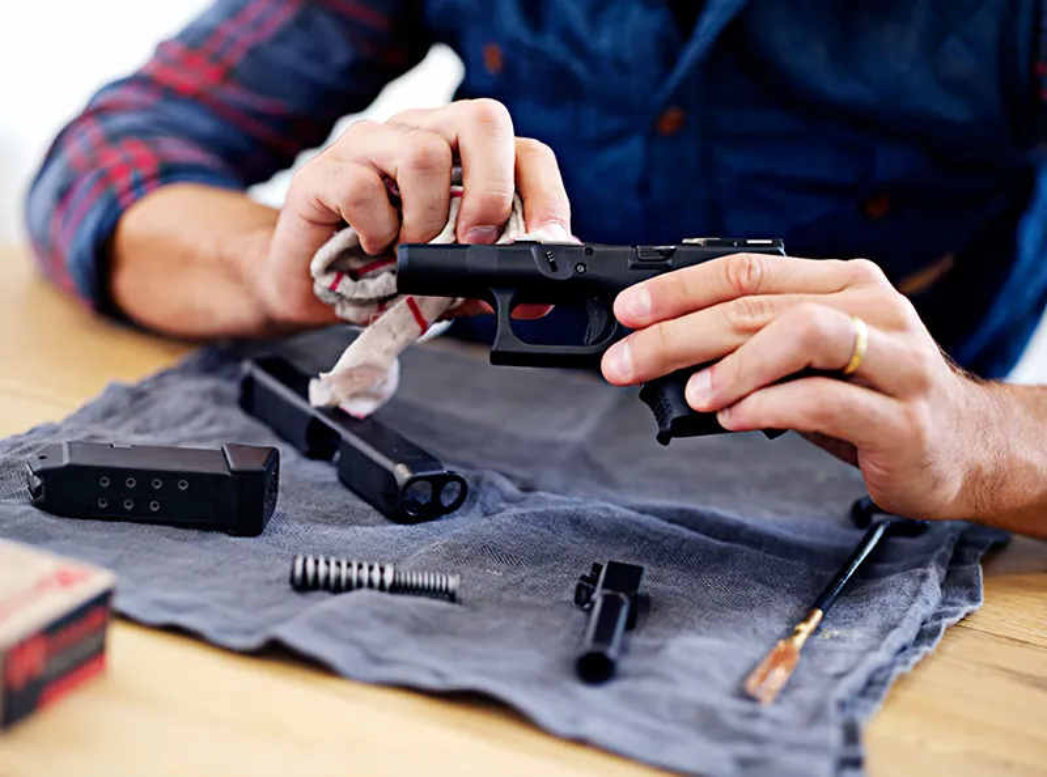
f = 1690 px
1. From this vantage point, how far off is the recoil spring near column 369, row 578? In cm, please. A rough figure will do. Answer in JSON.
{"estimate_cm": 67}
